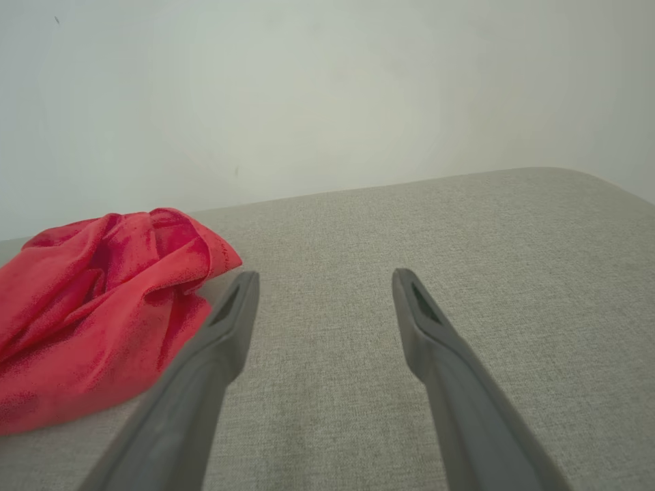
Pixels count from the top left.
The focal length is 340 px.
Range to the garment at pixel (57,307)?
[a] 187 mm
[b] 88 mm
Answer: a
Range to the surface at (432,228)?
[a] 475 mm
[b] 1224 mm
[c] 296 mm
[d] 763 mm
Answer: c
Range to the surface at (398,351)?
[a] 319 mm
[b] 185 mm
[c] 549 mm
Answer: b
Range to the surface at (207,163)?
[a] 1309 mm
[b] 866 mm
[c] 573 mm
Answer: c
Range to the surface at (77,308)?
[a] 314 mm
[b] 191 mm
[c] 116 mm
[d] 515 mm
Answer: b
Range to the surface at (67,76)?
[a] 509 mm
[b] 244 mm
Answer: a
